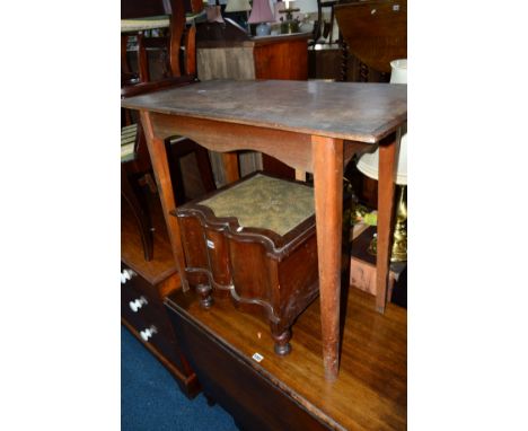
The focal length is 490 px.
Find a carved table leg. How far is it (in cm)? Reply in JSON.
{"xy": [330, 242], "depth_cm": 139.0}
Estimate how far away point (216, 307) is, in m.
2.07
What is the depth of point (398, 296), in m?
2.02
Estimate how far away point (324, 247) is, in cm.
141.2
